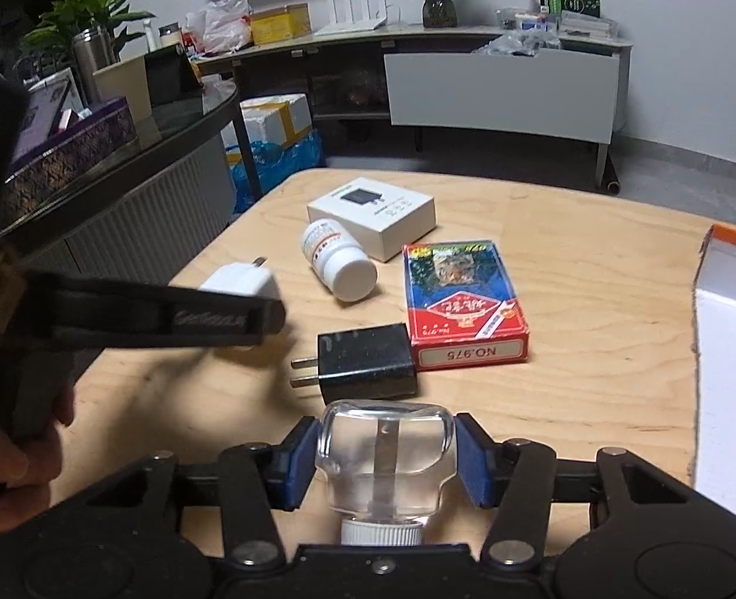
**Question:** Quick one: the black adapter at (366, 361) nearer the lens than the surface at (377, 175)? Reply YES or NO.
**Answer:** YES

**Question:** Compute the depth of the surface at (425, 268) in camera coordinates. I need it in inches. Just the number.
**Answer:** 9.8

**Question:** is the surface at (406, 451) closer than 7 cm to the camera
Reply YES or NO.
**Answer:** NO

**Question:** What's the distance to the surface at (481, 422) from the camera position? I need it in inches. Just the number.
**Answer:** 7.3

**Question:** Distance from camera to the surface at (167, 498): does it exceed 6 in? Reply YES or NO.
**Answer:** NO

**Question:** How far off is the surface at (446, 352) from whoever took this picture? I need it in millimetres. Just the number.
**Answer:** 204

